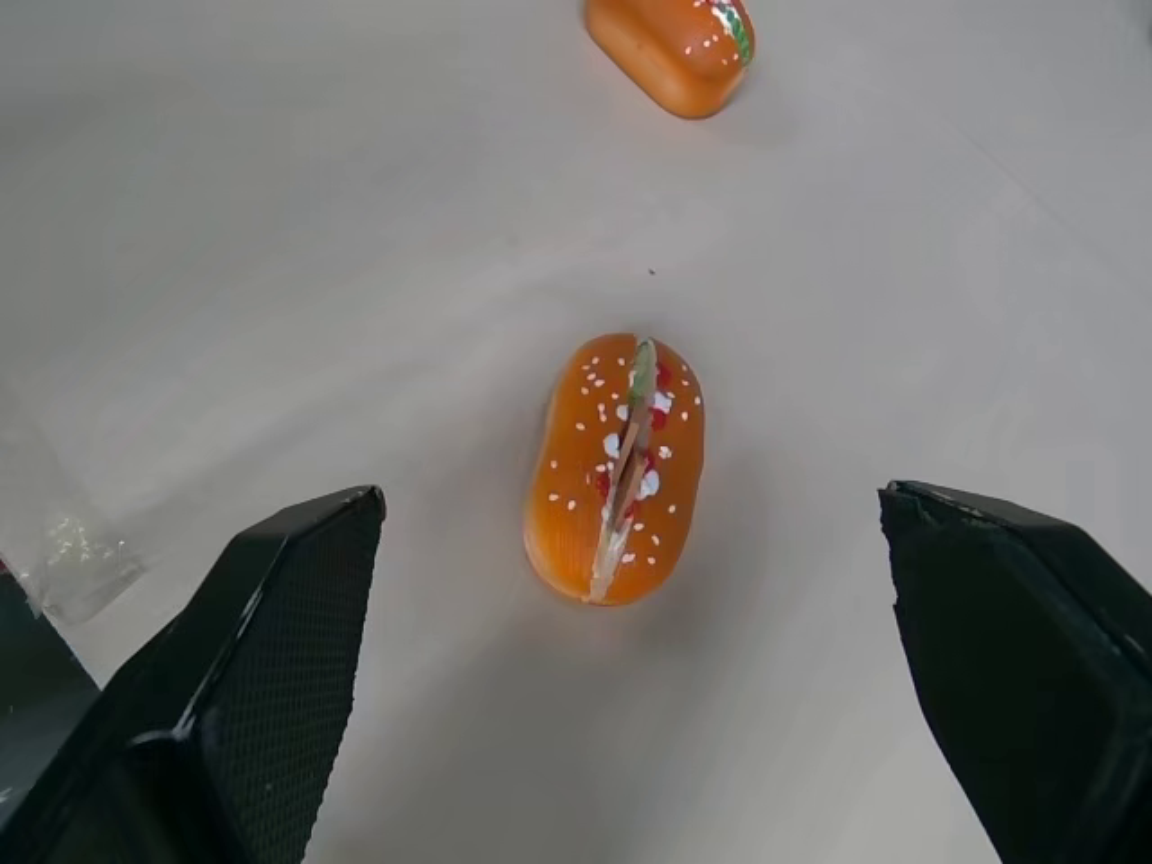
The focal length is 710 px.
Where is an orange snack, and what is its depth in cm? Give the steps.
Pixel: (686, 49)
Opposite edges: (612, 59), (751, 59)
Size in pixels = 751 − 612 = 139 px
Real size ≈ 5.5 cm
Depth = focal length × real size ÷ size in pixels = 710 × 5.5 ÷ 139 = 28.1 cm
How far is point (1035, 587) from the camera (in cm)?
6.7
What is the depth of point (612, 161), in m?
0.26
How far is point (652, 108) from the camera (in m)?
0.28
